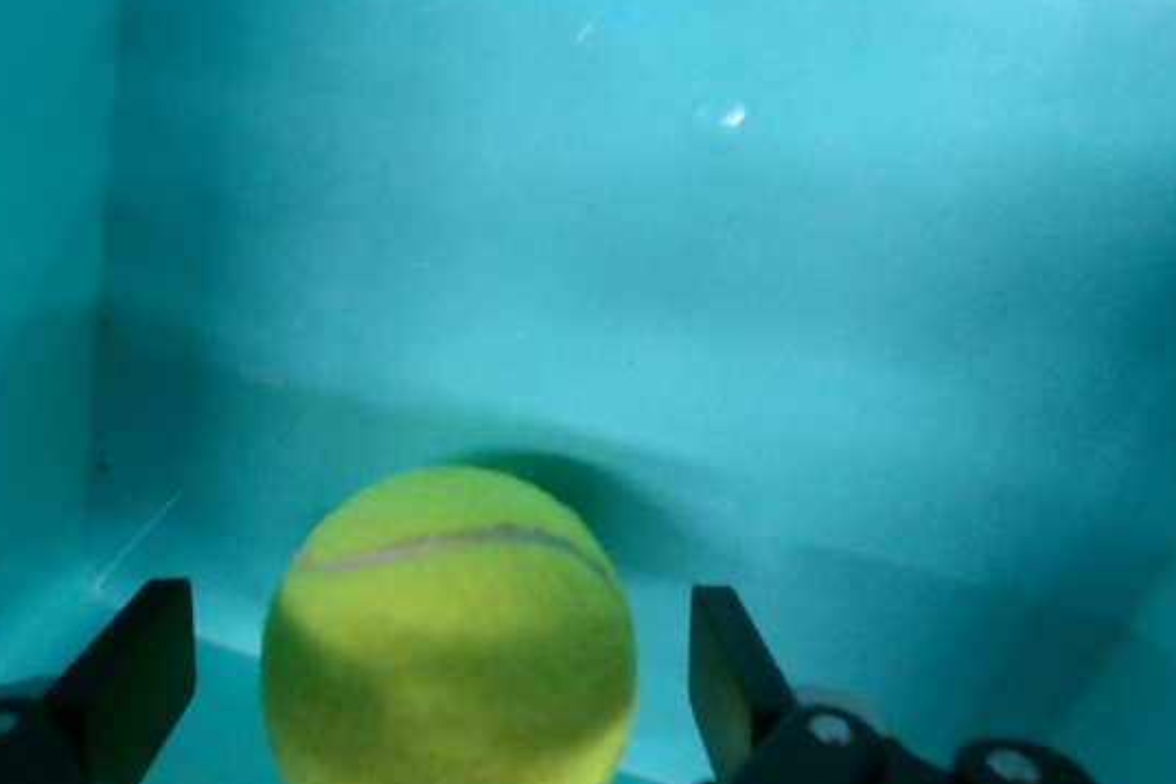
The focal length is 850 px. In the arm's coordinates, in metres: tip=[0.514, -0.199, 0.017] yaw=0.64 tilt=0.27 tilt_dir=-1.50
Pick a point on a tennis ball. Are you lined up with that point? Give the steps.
Tennis ball: at (447, 653)
Spot straight below the gripper: (448, 603)
Error right in the image ≈ 0.007 m
Error up in the image ≈ 0.016 m (as if seen from straight overhead; perspective puts the point's pixel below the landing spot)
Image right, in the arm's axes = (cos(yaw), sin(yaw)) = (cos(0.64), sin(0.64)) = (0.802, 0.597)
Image up, in the arm's axes = (-sin(yaw), cos(yaw)) = (-0.597, 0.802)
Move = error right * image right + error up * image up = 0.007 * (0.802, 0.597) + 0.016 * (-0.597, 0.802) = (-0.004, 0.017) m
Goal = tip + move = (0.514, -0.199) + (-0.004, 0.017) = (0.510, -0.182) m
Length of the move = sqrt((-0.004)^2 + 0.017^2) = 0.017 m
Lined up (within 0.02 m)? 0.017 < 0.02, so yes
